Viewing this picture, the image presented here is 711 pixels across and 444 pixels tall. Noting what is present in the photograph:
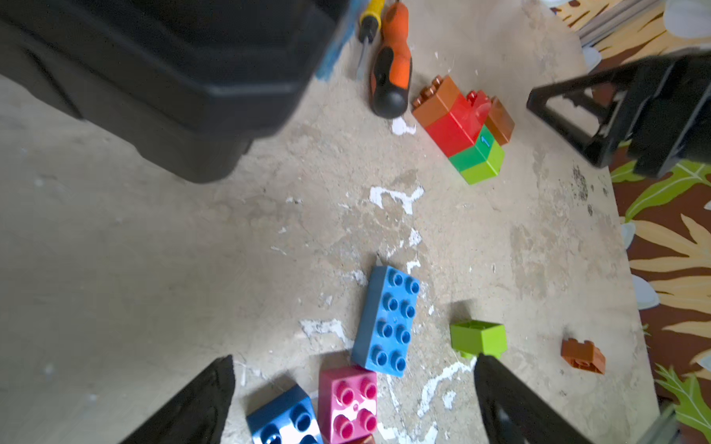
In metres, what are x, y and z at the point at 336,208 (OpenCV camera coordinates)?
(-0.014, -0.010, 0.195)

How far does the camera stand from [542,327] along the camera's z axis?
1.012 feet

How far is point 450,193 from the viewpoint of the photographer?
0.864 ft

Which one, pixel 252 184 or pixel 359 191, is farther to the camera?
pixel 359 191

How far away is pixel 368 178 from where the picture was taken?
0.214 metres

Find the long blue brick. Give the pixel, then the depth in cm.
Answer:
(387, 320), 17.8 cm

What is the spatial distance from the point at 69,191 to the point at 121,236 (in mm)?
28

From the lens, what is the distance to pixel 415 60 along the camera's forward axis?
0.272 meters

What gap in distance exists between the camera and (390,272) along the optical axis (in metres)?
0.186

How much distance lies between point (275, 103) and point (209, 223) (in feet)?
0.361

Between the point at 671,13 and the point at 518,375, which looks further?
the point at 671,13

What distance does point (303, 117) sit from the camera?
19.3 cm

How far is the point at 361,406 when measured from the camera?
0.518 feet

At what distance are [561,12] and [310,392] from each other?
2.677 feet

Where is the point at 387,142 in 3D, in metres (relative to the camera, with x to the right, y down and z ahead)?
(0.028, -0.066, 0.232)

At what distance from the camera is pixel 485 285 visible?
267 mm

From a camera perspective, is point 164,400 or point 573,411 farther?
point 573,411

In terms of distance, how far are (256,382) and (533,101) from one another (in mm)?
290
